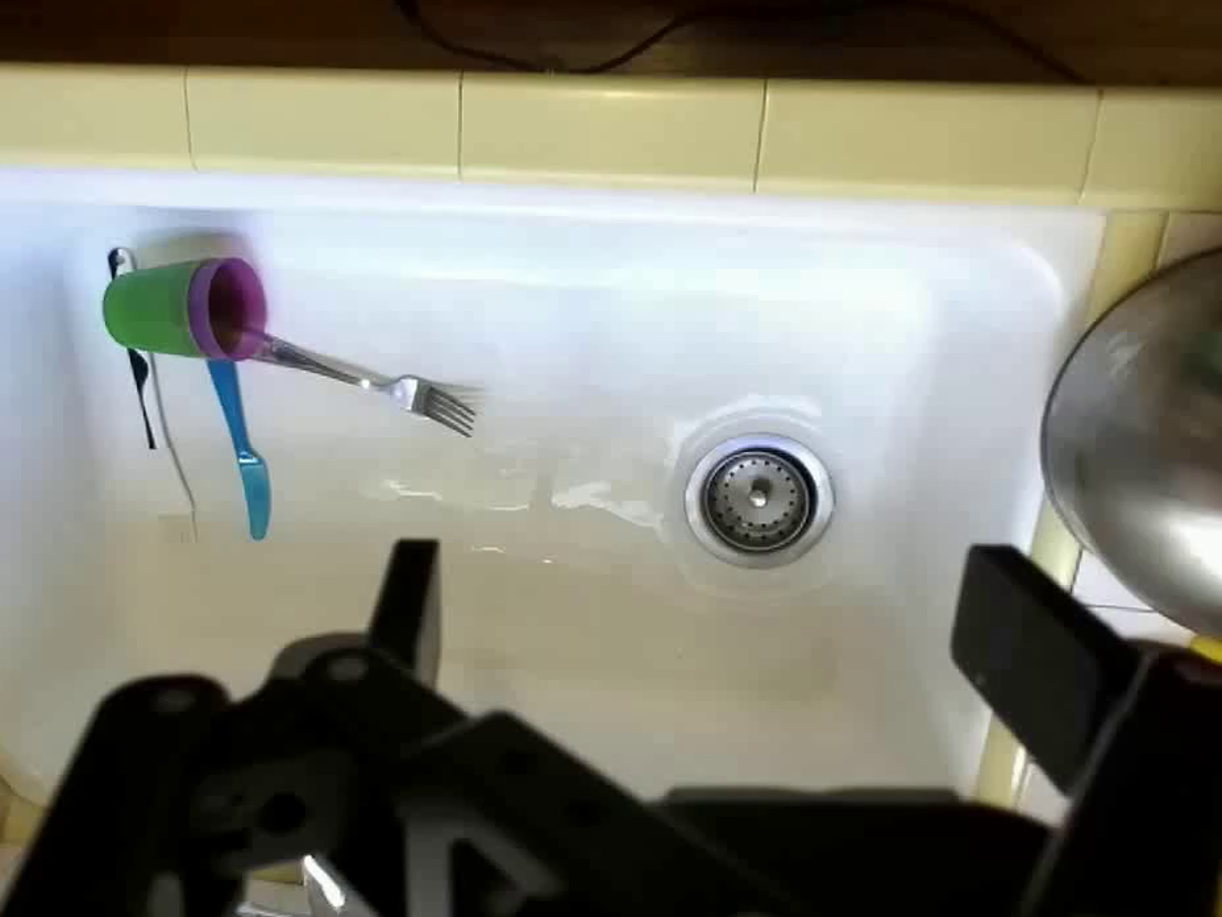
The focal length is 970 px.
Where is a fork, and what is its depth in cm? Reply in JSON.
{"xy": [437, 401], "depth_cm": 75.3}
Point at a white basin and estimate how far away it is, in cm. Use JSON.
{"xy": [666, 322], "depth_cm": 70.1}
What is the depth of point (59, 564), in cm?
78.4
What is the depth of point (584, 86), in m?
0.493
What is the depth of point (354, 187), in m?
0.538
